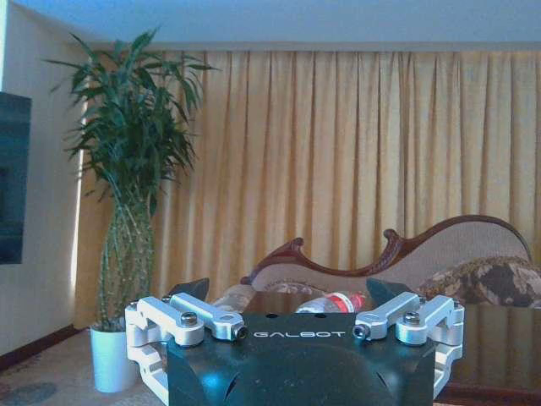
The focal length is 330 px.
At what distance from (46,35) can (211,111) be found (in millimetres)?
1241

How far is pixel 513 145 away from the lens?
8.118 ft

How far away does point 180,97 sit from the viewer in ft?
8.731

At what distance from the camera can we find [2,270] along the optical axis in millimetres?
2063

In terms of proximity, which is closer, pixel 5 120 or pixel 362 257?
pixel 5 120

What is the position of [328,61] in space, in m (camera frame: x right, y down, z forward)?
(0.443, -1.152, 2.601)

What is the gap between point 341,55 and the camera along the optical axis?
259.4cm

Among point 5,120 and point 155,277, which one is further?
point 155,277

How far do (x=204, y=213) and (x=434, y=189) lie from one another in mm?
1789

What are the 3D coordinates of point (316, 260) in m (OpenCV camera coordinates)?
(0.336, 0.395, 2.509)

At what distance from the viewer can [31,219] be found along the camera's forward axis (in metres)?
2.264

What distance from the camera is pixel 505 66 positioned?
251.3 centimetres

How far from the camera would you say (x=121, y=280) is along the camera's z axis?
2030 mm

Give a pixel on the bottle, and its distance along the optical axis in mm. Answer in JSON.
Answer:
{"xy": [334, 302], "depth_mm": 578}

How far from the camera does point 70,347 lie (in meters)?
2.406

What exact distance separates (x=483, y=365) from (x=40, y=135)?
2.754 metres

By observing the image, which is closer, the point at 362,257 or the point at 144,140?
the point at 144,140

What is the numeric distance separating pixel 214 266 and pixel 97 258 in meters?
0.941
